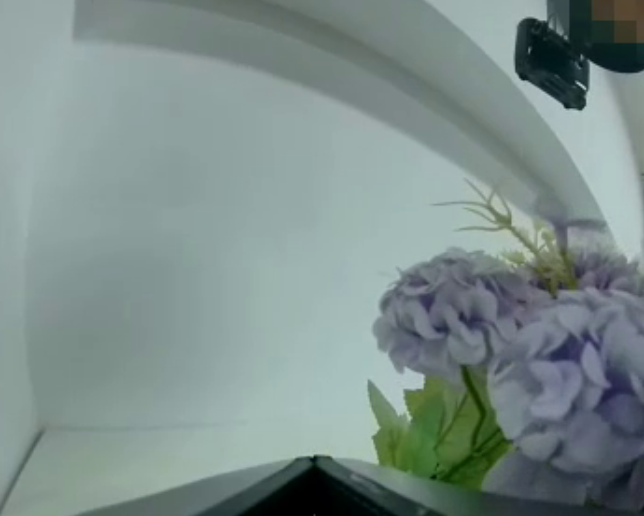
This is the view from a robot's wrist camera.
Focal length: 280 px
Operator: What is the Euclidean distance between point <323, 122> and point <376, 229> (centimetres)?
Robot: 20.2 cm
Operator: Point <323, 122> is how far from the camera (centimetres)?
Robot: 46.6 cm
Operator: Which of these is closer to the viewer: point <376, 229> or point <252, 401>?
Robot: Point <252, 401>
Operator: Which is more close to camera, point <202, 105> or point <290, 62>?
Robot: Point <202, 105>
